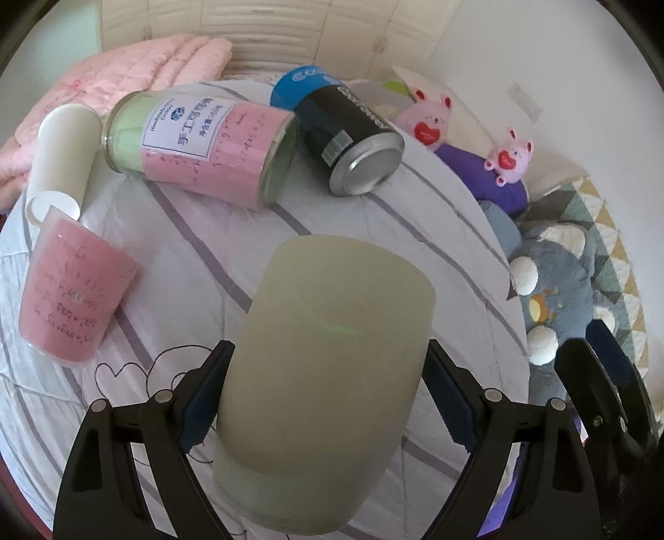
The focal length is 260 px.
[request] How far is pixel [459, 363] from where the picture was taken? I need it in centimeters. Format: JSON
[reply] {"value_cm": 15.1}
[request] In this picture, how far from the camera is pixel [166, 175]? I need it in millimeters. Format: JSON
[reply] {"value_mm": 127}
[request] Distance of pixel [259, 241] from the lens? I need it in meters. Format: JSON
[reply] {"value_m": 0.154}
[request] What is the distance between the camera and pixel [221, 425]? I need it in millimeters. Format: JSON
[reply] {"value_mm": 75}
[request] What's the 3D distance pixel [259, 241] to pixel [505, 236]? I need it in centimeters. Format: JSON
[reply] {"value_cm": 62.2}
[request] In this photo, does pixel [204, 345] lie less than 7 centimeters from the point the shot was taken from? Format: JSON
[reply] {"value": false}
